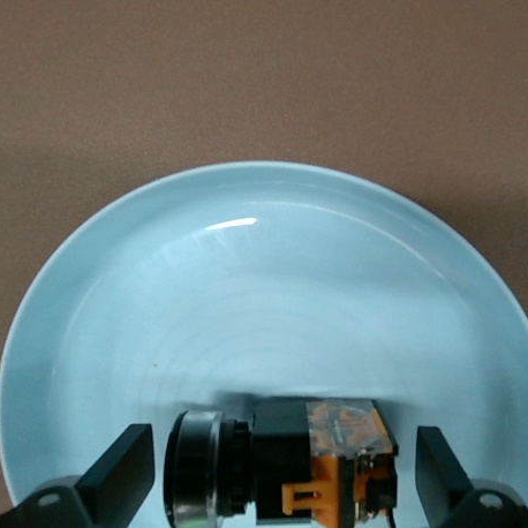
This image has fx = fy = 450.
What left-right and up-down translation of the end effector aligns it with the light blue plate near (274,277), leaving depth alone? No need to be exact. Spell it out.

two millimetres left, sixty-five millimetres up

How far off is the orange switch near (309,464) from the hand's fingertips? No need to be exact. Spell it out.

thirty-nine millimetres

